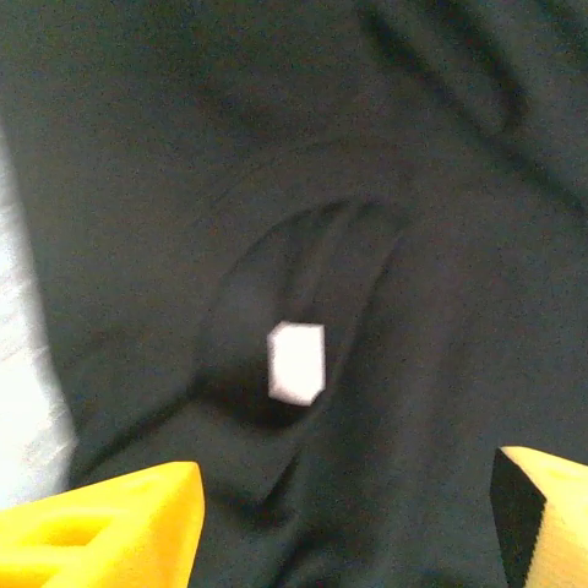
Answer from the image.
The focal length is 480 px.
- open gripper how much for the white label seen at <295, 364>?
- Approximately 2.4 cm
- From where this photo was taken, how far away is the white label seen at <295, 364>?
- Approximately 20.8 cm
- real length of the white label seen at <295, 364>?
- Approximately 3.5 cm
